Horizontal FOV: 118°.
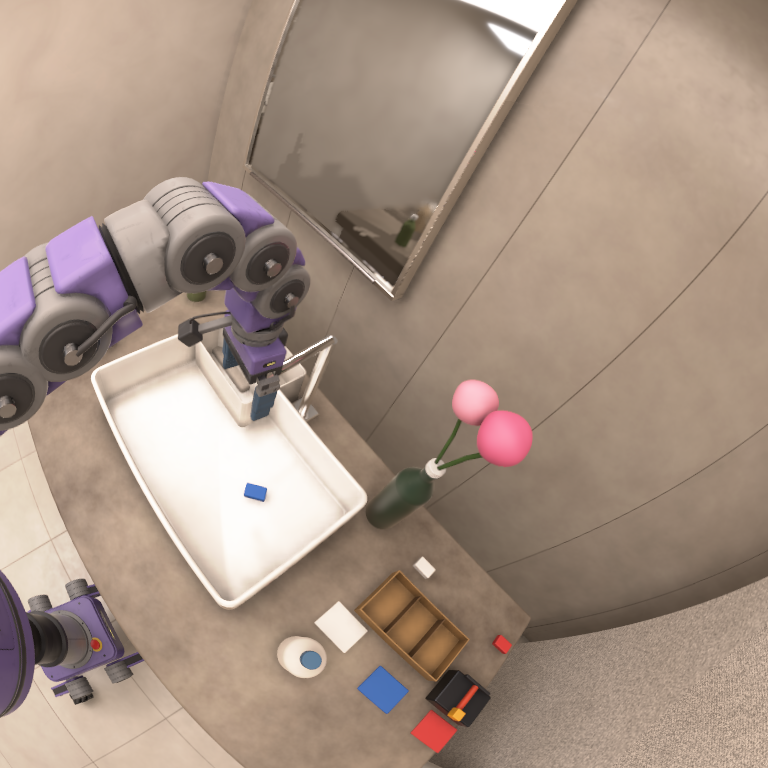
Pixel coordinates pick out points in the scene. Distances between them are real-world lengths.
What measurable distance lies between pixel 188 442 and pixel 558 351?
1.037m

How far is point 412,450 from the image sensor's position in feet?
5.323

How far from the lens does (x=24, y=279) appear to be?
169 mm

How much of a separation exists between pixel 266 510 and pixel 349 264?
995mm

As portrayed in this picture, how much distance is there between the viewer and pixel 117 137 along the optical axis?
1284 millimetres

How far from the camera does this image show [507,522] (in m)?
1.410

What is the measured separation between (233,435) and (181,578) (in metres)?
0.380

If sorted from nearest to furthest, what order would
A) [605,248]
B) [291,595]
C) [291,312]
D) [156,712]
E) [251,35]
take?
[291,312], [291,595], [605,248], [156,712], [251,35]

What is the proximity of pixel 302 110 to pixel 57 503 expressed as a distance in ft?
5.057

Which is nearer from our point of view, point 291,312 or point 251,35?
point 291,312

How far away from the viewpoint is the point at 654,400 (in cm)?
85.2

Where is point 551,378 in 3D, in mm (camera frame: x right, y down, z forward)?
(510, -17, 1058)

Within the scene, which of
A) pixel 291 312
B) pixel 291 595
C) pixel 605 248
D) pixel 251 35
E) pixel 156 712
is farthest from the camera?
pixel 251 35

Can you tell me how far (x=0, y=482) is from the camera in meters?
1.049

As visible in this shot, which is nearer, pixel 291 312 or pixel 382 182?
pixel 291 312

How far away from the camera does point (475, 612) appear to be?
0.838 metres

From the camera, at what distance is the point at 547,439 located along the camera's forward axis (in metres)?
1.146

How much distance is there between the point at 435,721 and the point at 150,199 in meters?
1.063

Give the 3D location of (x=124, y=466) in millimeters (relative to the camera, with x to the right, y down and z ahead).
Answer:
(-615, 196, 721)

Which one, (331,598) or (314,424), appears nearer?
(331,598)

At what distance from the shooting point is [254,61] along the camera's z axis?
1254mm

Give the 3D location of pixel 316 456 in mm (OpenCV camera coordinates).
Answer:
(-161, 173, 868)

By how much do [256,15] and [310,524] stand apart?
2204 mm
